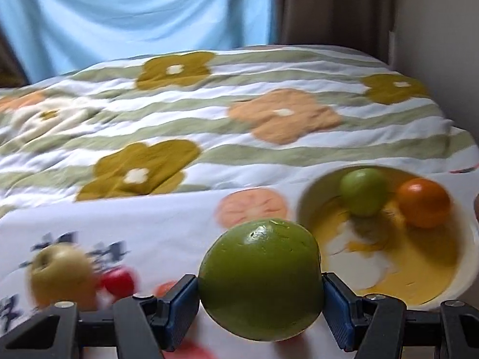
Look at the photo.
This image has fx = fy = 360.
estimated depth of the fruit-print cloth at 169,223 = 39.4 centimeters.
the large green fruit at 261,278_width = 4.7 centimeters.
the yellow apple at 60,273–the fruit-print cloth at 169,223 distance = 14.7 centimeters.
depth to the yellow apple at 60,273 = 27.1 centimeters.
